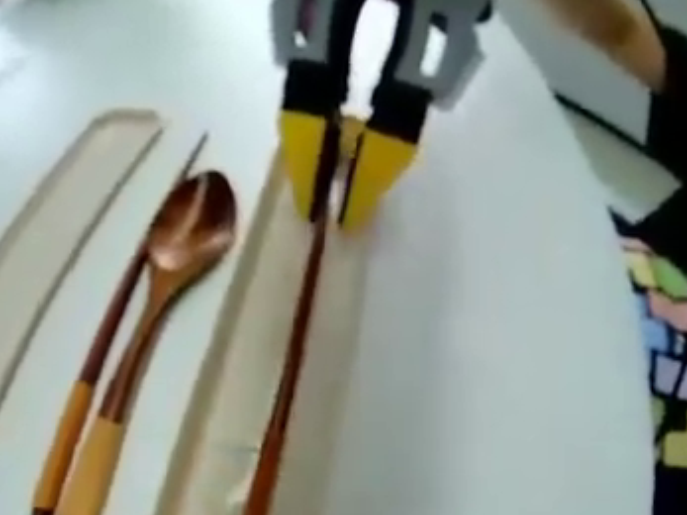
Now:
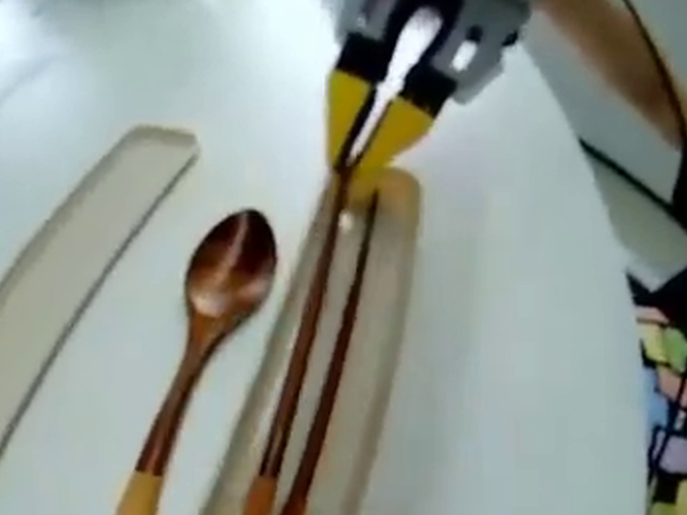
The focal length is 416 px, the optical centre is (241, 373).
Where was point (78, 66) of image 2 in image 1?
[46, 65]
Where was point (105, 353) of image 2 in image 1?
[81, 318]
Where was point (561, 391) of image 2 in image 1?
[542, 319]
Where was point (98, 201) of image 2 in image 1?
[69, 183]
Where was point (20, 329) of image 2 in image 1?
[3, 307]
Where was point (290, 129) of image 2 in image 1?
[249, 97]
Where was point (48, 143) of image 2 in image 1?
[22, 139]
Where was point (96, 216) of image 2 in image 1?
[67, 198]
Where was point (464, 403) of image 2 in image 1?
[437, 333]
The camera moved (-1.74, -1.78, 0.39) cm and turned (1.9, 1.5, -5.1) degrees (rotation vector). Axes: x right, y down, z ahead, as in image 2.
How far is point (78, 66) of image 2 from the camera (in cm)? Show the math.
Same point in image 1: (46, 65)
Lens distortion: too large to triangulate
Depth by eye ≈ 30.3 cm
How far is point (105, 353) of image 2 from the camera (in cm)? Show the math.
Same point in image 1: (81, 318)
Lens distortion: too large to triangulate
Depth by eye ≈ 17.9 cm
